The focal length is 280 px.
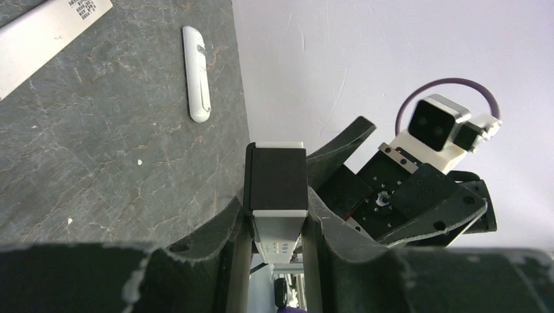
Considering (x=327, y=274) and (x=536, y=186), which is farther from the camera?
(x=536, y=186)

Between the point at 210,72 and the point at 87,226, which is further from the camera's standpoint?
the point at 210,72

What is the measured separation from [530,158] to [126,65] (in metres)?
0.939

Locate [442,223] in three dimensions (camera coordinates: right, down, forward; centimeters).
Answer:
(12.2, 5.1, 21.2)

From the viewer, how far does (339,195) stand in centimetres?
28.5

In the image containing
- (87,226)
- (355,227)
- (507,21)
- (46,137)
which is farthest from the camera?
(507,21)

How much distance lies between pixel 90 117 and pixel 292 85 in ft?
1.939

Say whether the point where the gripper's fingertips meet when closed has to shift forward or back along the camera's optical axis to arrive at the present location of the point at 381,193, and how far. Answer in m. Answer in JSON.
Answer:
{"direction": "forward", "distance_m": 0.131}

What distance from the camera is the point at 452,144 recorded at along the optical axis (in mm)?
261

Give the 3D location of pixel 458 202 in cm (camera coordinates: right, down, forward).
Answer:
(13.9, 3.6, 22.0)

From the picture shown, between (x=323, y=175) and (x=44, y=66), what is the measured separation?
24.3 centimetres

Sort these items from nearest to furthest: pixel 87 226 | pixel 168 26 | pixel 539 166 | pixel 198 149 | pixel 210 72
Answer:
pixel 87 226 → pixel 168 26 → pixel 198 149 → pixel 210 72 → pixel 539 166

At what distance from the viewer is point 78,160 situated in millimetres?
226

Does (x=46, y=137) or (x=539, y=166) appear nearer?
(x=46, y=137)

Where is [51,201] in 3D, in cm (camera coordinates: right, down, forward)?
(-16.6, 3.3, 20.1)

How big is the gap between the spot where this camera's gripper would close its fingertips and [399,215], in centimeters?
15.8

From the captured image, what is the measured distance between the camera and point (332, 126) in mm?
784

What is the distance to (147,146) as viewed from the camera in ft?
1.040

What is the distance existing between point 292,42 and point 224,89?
10.96 inches

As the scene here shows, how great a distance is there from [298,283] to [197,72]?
1.145 m

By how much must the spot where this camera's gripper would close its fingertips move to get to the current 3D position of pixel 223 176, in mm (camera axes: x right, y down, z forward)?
(-109, 18, 391)

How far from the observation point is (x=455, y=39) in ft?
2.310

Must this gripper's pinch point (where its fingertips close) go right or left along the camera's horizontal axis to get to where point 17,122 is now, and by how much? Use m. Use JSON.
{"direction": "left", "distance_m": 0.171}

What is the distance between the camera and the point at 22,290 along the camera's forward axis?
0.031 m

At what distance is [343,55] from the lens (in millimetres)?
746

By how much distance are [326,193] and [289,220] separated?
0.196 metres

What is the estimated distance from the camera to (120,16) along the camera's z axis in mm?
289
